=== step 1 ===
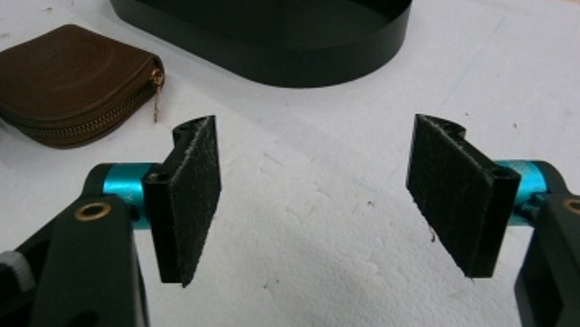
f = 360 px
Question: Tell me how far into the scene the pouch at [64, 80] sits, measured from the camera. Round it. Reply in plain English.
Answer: The depth at the pouch at [64, 80] is 0.22 m.

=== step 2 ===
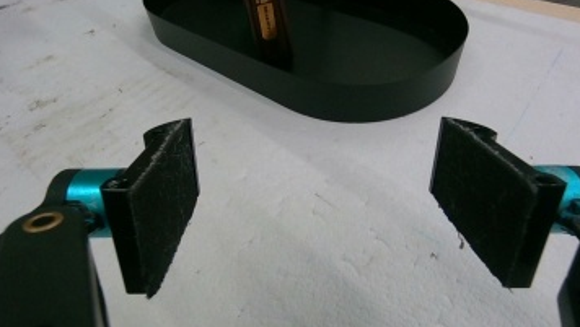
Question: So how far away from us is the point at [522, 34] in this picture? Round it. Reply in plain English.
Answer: The depth at the point at [522, 34] is 0.28 m.

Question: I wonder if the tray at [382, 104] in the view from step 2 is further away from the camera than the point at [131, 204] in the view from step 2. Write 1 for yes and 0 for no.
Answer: 1

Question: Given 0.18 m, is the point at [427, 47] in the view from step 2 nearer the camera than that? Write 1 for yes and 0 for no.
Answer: 0

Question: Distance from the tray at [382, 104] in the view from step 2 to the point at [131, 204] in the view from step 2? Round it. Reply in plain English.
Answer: Measured point to point, the point at [131, 204] in the view from step 2 and the tray at [382, 104] in the view from step 2 are 0.17 m apart.

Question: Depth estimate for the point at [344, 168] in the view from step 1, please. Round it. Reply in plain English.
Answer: The point at [344, 168] in the view from step 1 appears at a camera distance of 0.19 m.

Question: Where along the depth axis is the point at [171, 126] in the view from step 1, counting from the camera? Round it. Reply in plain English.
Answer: Along the camera's viewing axis, the point at [171, 126] in the view from step 1 is 0.22 m out.

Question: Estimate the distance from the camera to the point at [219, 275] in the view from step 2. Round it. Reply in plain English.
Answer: The point at [219, 275] in the view from step 2 is at a depth of 0.16 m.

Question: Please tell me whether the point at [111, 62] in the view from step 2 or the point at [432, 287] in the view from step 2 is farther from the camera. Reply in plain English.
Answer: Of the point at [111, 62] in the view from step 2 and the point at [432, 287] in the view from step 2, the one sitting further away is the point at [111, 62] in the view from step 2.

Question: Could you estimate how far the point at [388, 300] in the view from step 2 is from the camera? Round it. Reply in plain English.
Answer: The camera sees the point at [388, 300] in the view from step 2 at a depth of 0.15 m.

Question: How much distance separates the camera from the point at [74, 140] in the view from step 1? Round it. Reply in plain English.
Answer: The camera sees the point at [74, 140] in the view from step 1 at a depth of 0.21 m.

